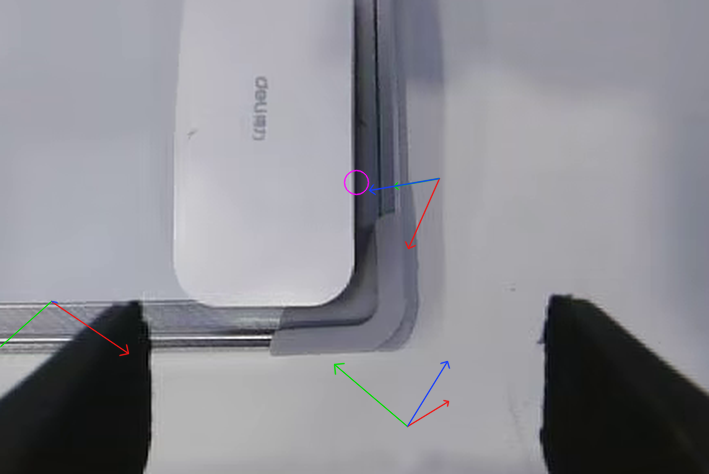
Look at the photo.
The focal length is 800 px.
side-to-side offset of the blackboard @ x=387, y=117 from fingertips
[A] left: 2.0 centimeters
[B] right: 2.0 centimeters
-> [B] right: 2.0 centimeters
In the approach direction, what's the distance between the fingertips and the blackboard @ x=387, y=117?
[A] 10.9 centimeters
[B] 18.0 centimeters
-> [B] 18.0 centimeters
